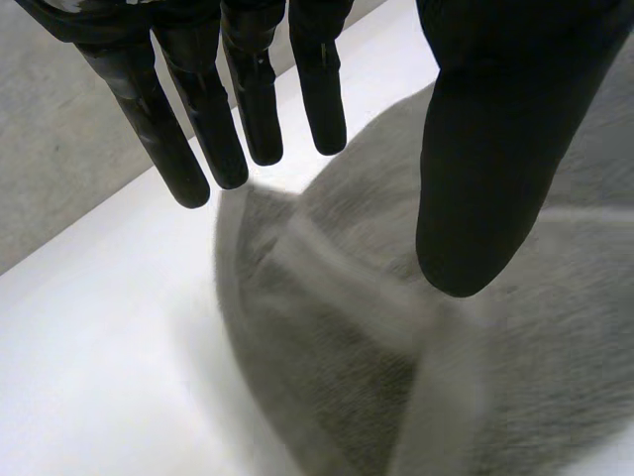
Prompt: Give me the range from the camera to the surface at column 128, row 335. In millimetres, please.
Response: 358 mm.

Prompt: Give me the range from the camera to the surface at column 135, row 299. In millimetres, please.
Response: 394 mm.

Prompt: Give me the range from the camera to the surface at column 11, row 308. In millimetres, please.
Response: 480 mm.

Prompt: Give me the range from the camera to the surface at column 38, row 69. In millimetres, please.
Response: 539 mm.

